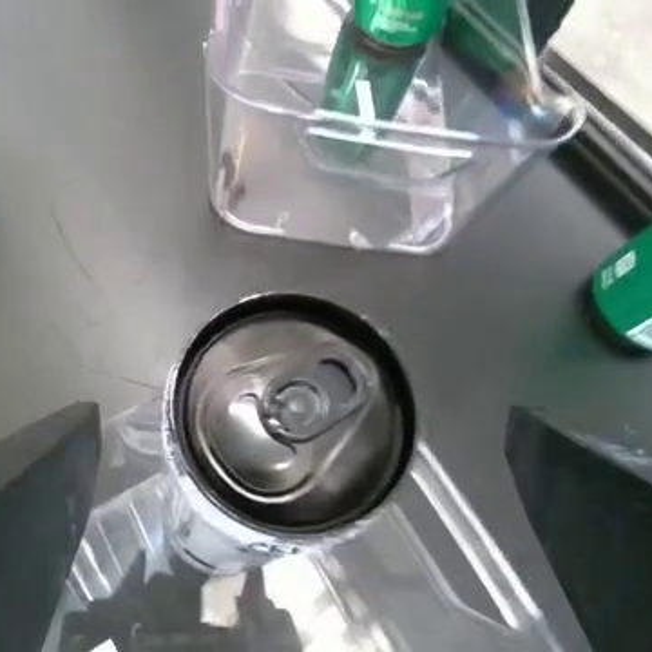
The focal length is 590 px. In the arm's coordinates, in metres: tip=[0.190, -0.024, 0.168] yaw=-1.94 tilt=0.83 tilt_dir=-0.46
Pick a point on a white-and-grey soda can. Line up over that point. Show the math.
White-and-grey soda can: at (294, 415)
Where the gripper would land: (287, 454)
Error right in the picture ≈ 0.002 m
Error up in the picture ≈ 0.008 m
Picture right, in the arm's axes = (cos(yaw), sin(yaw)) = (cos(-1.94), sin(-1.94)) = (-0.361, -0.933)
Picture up, in the arm's axes = (-sin(yaw), cos(yaw)) = (0.933, -0.361)
Move = error right × picture right + error up × picture up = 0.002 × (-0.361, -0.933) + 0.008 × (0.933, -0.361) = (0.007, -0.005) m
Target = tip + move = (0.190, -0.024) + (0.007, -0.005) = (0.197, -0.029) m
Length of the move = √(0.007² + (-0.005)²) = 0.009 m
Lined up already (within 0.02 m)? 0.009 < 0.02, so yes
